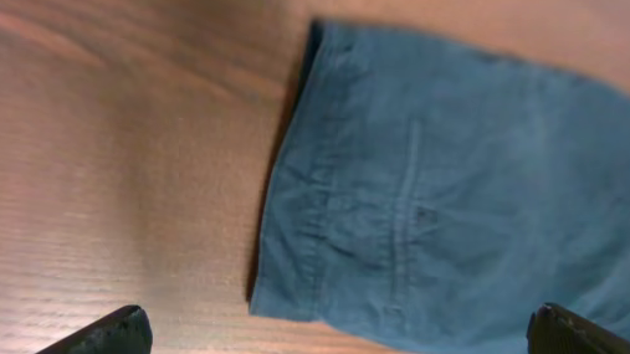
Check if the spot at 60,254 is closer to camera than the spot at 493,169.
Yes
Give the depth of the spot at 529,188 relative to the camera. No need to be exact. Reply in plain English.
In camera coordinates, the spot at 529,188 has a depth of 362mm.
What's the distance from my viewpoint to the spot at 365,288? No need to be exact. Reply in plain English.
The distance between the lens and the spot at 365,288 is 279mm.
Give me the range from the camera to the spot at 88,119. No need to be exact. Reply in plain English.
The depth of the spot at 88,119 is 238mm.
i need the depth for the spot at 616,208
No need to be exact. Reply in plain English.
Looking through the camera, the spot at 616,208 is about 409mm away.
What's the depth of the spot at 63,188 in this frame? No need to be exact. Reply in plain English.
From the viewpoint of this photo, the spot at 63,188 is 230mm away.
Estimate the distance that separates the spot at 88,119 and the spot at 493,169. No need to be exact. Reply in plain English.
Taking depth into account, the spot at 88,119 and the spot at 493,169 are 305mm apart.
